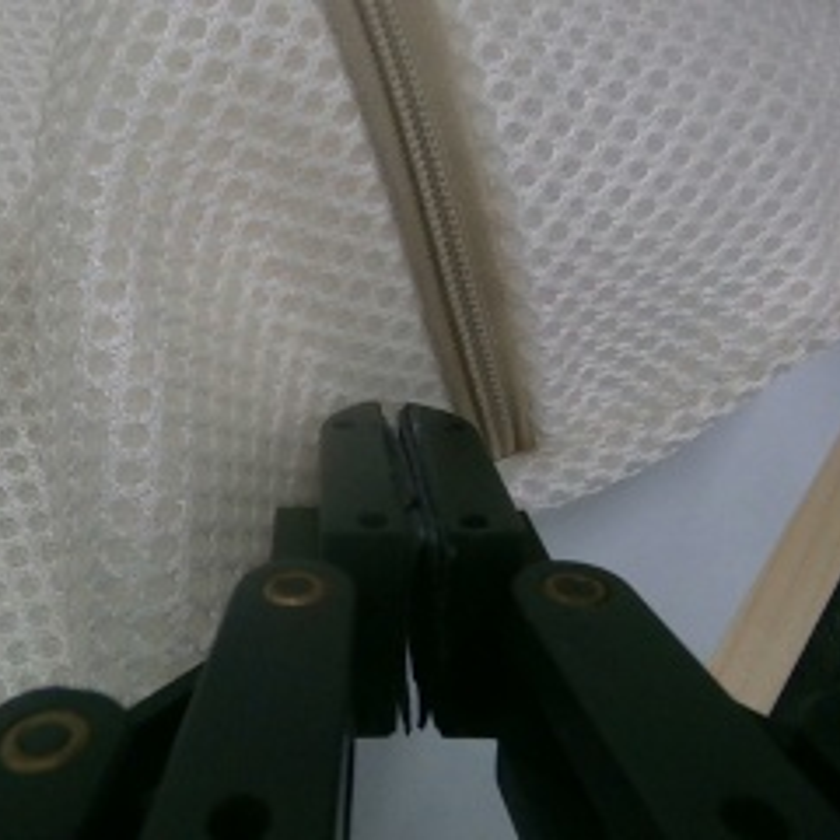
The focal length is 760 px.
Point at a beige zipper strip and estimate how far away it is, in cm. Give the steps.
Location: (393, 47)
Opposite edges: (404, 232), (481, 208)
Size in the image = √((481 − 404)² + (232 − 208)²) = 81 px
True size ≈ 1.0 cm
Depth = focal length × true size / size in the image = 760 × 1.0 / 81 = 9.4 cm
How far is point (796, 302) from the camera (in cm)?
11.7
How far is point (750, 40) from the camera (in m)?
0.11
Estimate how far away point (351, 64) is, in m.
0.09
